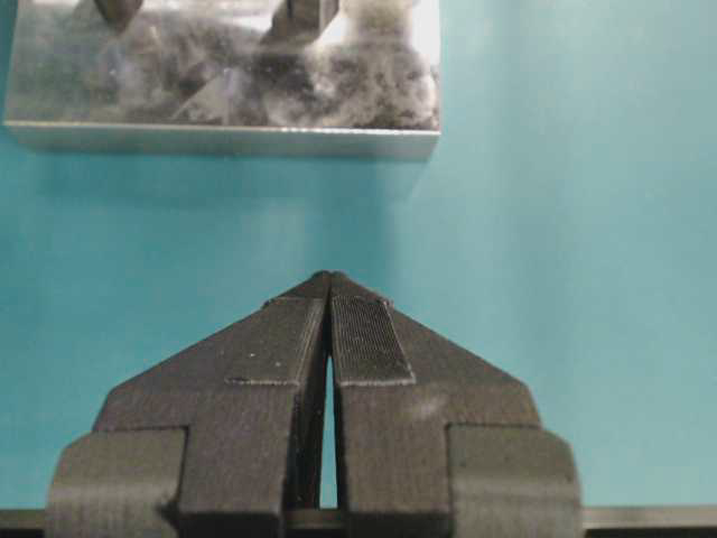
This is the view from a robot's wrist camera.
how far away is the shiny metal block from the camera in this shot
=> 24.5 cm
